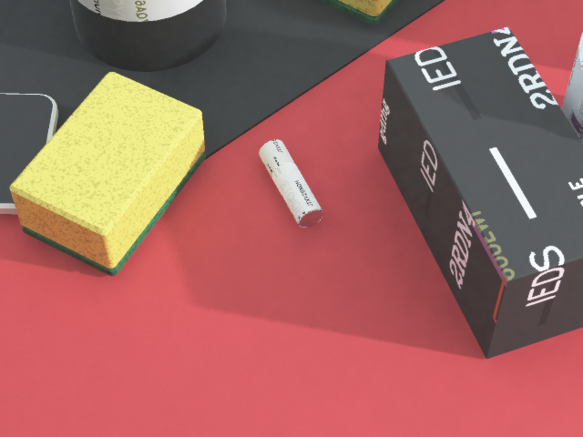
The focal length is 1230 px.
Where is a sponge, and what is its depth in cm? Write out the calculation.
Position in the image: (109, 172)
Endpoints: (51, 246), (166, 95)
Span in the image = √((166 - 51)² + (246 - 95)²) = 190 px
Real span ≈ 9.6 cm
Distance = focal length × real span / span in the image = 1230 × 9.6 / 190 = 62.1 cm
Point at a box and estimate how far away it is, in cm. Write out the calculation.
Position in the image: (490, 185)
Endpoints: (430, 48), (574, 329)
Span in the image = √((574 - 430)² + (329 - 48)²) = 316 px
Real span ≈ 15.3 cm
Distance = focal length × real span / span in the image = 1230 × 15.3 / 316 = 59.6 cm
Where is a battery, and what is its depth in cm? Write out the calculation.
Position in the image: (291, 183)
Endpoints: (267, 143), (314, 224)
Span in the image = √((314 - 267)² + (224 - 143)²) = 94 px
Real span ≈ 5.1 cm
Distance = focal length × real span / span in the image = 1230 × 5.1 / 94 = 66.7 cm
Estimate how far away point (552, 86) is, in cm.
68.7
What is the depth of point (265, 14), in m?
0.716
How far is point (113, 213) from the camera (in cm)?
58.7
